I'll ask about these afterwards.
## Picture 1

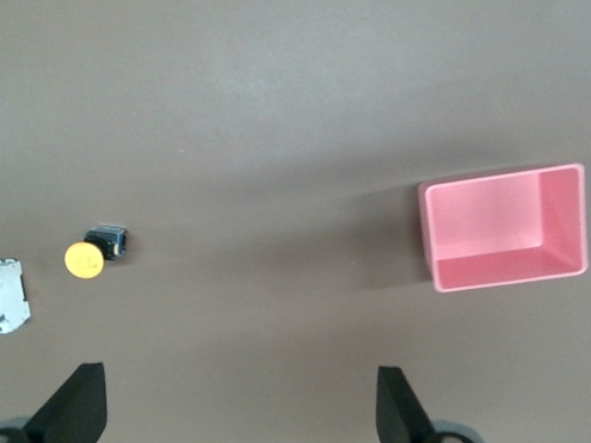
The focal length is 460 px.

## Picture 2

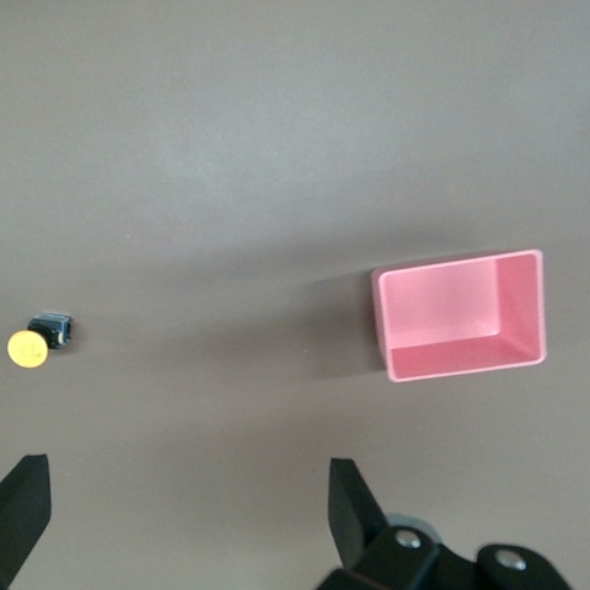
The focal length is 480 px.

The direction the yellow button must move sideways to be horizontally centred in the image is right.
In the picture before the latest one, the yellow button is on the left.
